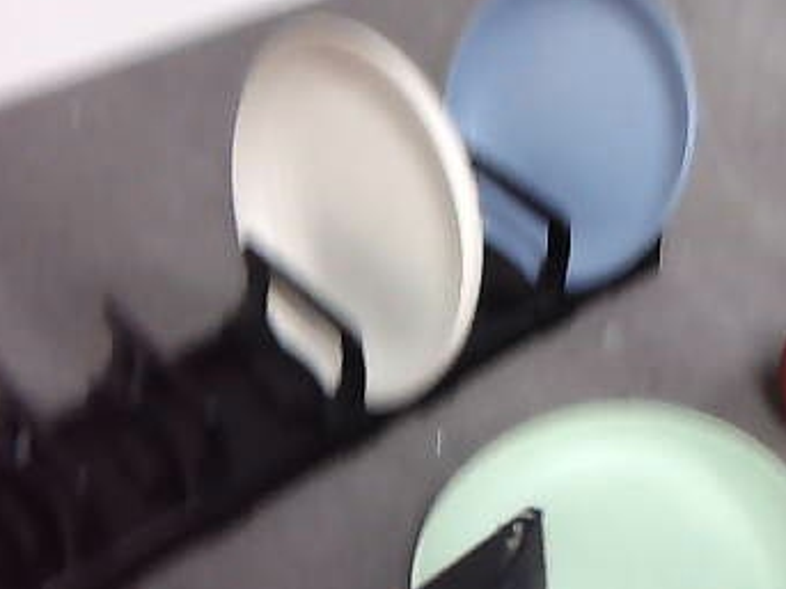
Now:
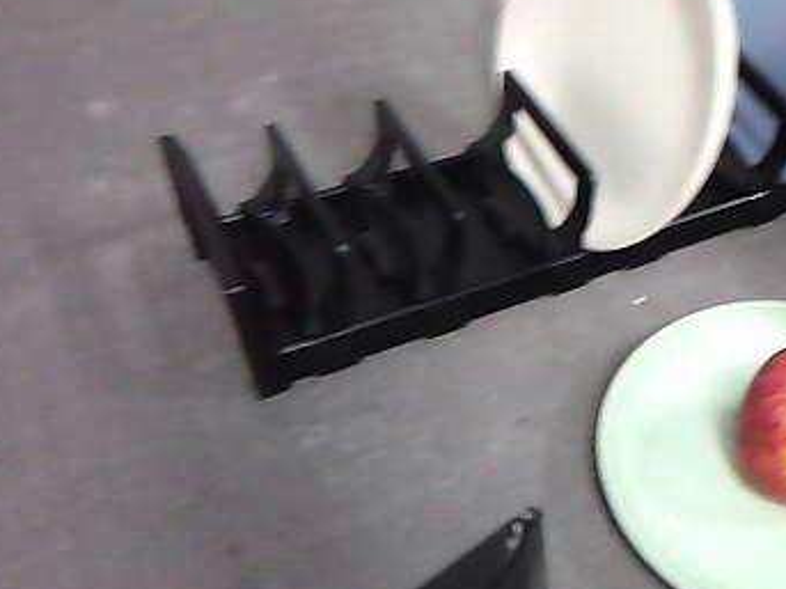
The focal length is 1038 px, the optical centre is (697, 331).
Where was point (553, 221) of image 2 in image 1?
[329, 385]
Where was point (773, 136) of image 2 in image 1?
[545, 240]
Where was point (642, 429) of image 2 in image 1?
hidden
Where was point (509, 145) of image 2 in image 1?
[271, 311]
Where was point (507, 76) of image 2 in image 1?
[247, 249]
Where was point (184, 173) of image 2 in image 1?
out of view
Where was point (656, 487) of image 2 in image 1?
out of view
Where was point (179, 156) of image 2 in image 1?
out of view
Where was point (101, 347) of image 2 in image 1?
out of view
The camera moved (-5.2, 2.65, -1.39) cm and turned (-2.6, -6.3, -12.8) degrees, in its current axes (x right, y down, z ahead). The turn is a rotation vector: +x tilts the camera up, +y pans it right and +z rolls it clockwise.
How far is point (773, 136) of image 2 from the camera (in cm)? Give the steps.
In image 1: (545, 240)
Lens distortion: small
Without the rotation = (545, 240) rotated by (2.6, 6.3, 12.8) degrees = (688, 175)
Disparity in x = 688 − 773 = -85 px
Pixels from centre = 688 − 697 = -9 px
Depth = (focal length × move right − pixels from centre × move ahead) / disparity = (1038 × (-5.2) − (-9) × (-1.39)) / (-85) = (-5397.6 − 12.51) / (-85) = -5410.11 / (-85) = 63.6 cm
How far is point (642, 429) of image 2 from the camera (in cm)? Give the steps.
In image 1: hidden, so can't triangulate
Depth by eye ≈ 53.5 cm
